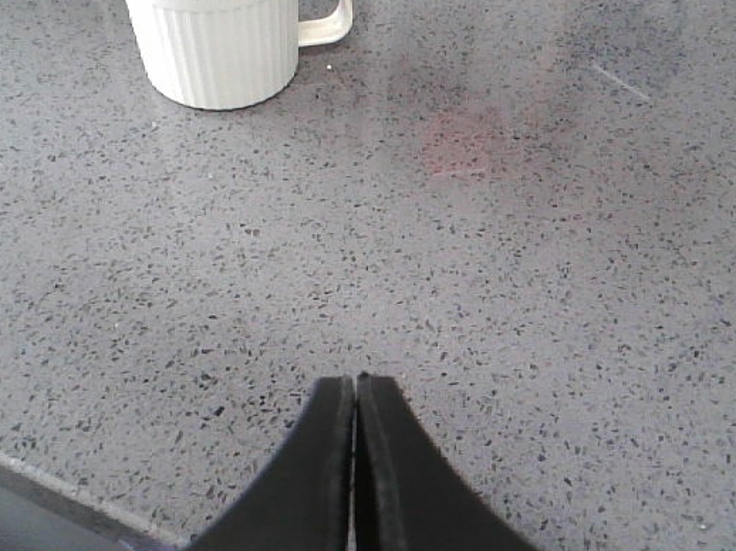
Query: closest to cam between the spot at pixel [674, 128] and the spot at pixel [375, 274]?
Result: It's the spot at pixel [375, 274].
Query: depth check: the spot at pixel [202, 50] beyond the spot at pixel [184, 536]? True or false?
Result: True
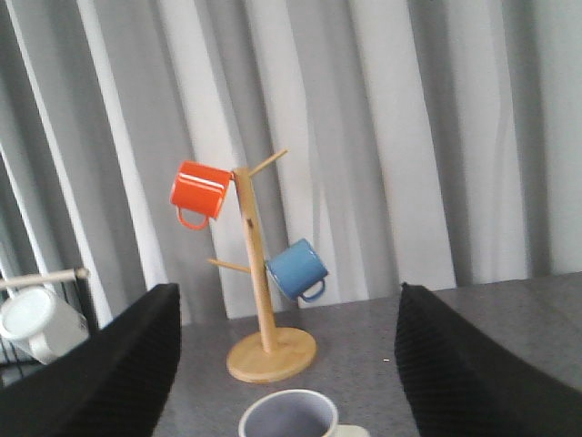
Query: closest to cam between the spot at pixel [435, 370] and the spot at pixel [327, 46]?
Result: It's the spot at pixel [435, 370].
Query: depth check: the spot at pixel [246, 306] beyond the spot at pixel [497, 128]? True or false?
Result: True
